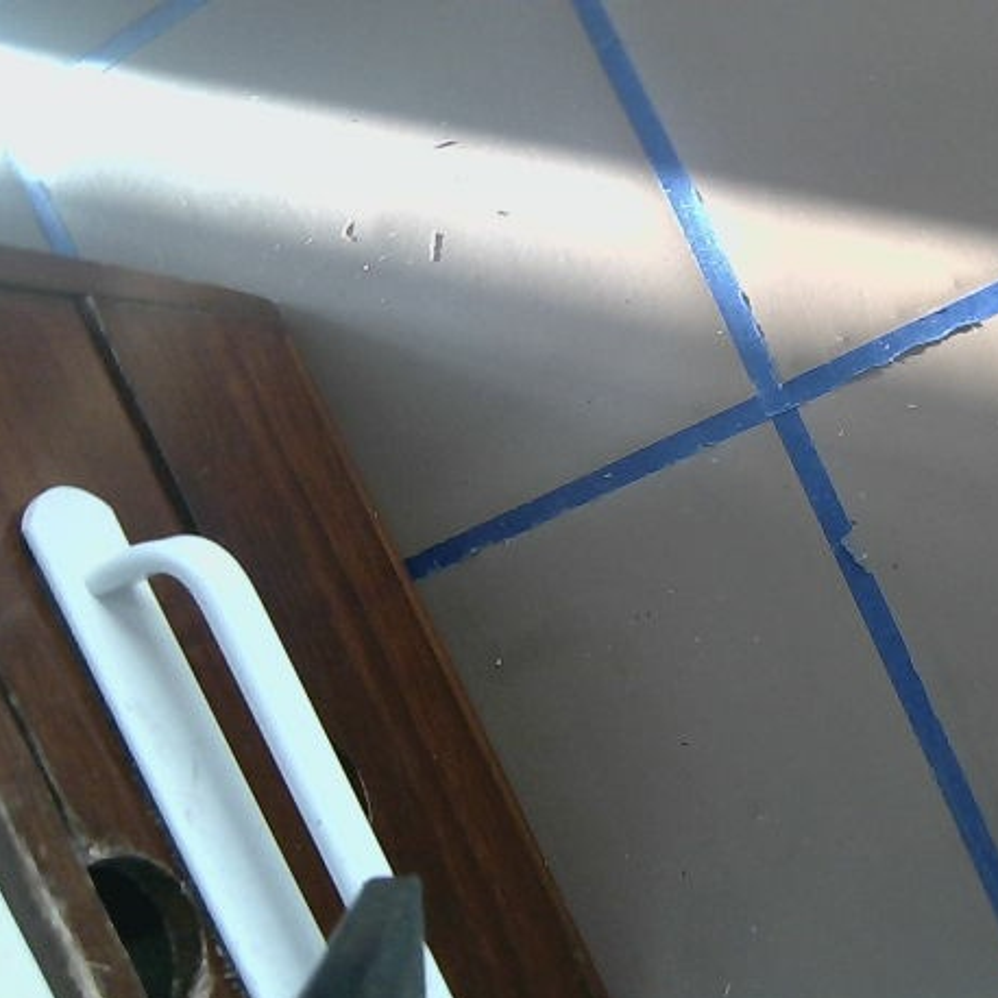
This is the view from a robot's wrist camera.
To line the gripper up with the handle at [99, 576] in its own frame, it must move 1.5 in up.
Projected onto the approach axis, the distance from the fingertips to the handle at [99, 576] comes to 3.1 in.
In the photo, the handle at [99, 576] is found to the left of the gripper.
